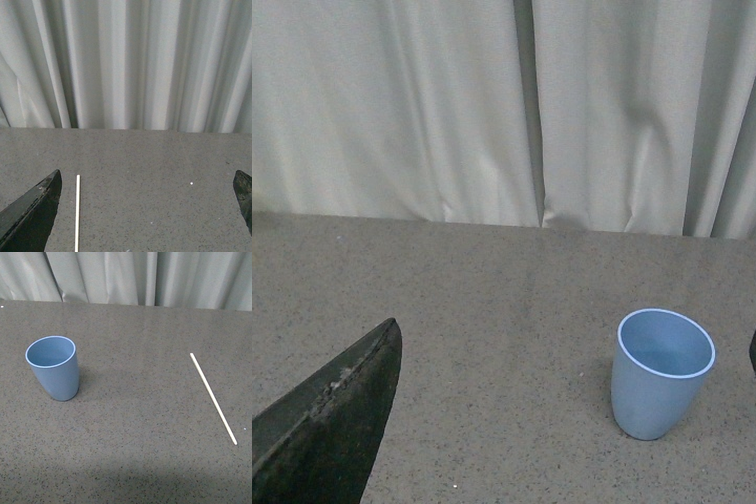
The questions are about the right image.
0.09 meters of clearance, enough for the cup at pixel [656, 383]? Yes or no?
yes

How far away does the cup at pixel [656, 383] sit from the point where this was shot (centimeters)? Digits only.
31.8

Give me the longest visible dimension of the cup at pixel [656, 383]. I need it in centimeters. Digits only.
11.6

